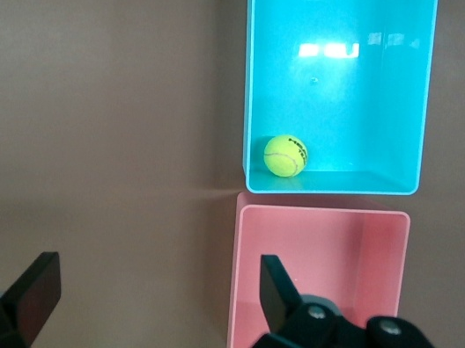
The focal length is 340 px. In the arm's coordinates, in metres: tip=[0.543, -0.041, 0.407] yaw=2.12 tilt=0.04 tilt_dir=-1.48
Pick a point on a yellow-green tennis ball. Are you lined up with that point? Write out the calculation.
Yellow-green tennis ball: pixel (285, 154)
Spot straight below the gripper: (184, 150)
Offset right in the picture ≈ 0.153 m
Offset up in the picture ≈ 0.000 m
Picture right, in the arm's axes = (cos(yaw), sin(yaw)) = (cos(2.12), sin(2.12)) = (-0.522, 0.853)
Picture up, in the arm's axes = (-sin(yaw), cos(yaw)) = (-0.853, -0.522)
Move = offset right · picture right + offset up · picture up = 0.153 · (-0.522, 0.853) + 0.000 · (-0.853, -0.522) = (-0.080, 0.131) m
Goal = tip + move = (0.543, -0.041) + (-0.080, 0.131) = (0.463, 0.090) m
Length of the move = √((-0.080)² + 0.131²) = 0.153 m
Lined up (within 0.02 m)? 0.153 ≥ 0.02, so no
